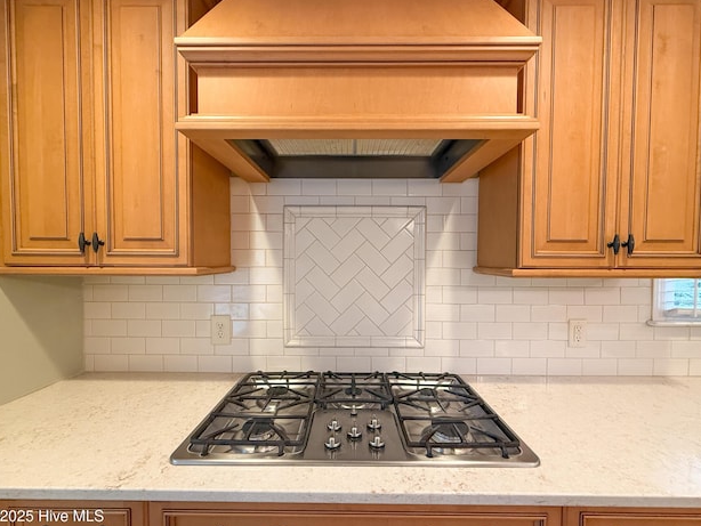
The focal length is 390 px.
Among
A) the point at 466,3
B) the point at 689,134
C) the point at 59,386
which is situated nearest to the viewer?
the point at 466,3

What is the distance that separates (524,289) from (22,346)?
1.91 metres

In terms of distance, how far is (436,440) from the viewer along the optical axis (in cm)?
107

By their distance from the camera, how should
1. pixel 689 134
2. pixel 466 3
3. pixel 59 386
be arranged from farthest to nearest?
pixel 59 386 > pixel 689 134 > pixel 466 3

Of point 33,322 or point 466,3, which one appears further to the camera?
point 33,322

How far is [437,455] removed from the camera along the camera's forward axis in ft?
3.20

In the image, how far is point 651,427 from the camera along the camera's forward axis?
1164 millimetres

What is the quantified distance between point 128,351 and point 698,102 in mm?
2267

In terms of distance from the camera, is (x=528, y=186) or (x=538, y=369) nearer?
(x=528, y=186)

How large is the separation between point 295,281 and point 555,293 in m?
1.09

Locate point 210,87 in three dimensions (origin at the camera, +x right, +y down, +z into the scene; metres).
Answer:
(-0.37, -0.46, 1.02)

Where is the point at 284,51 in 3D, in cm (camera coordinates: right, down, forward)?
(-17, -54, 100)

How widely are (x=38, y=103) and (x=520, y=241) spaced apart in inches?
63.0

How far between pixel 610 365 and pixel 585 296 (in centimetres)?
31

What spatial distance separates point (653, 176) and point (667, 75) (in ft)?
1.03

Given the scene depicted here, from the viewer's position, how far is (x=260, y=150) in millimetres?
1414

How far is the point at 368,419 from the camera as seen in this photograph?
121 cm

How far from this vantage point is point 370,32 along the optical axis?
101cm

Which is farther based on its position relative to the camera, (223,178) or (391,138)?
(223,178)

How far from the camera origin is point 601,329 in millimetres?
1619

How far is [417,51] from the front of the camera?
3.26 feet

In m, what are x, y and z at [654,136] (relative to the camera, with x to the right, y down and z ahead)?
(0.98, -0.41, 1.24)

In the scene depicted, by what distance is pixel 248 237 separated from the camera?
1.64 metres
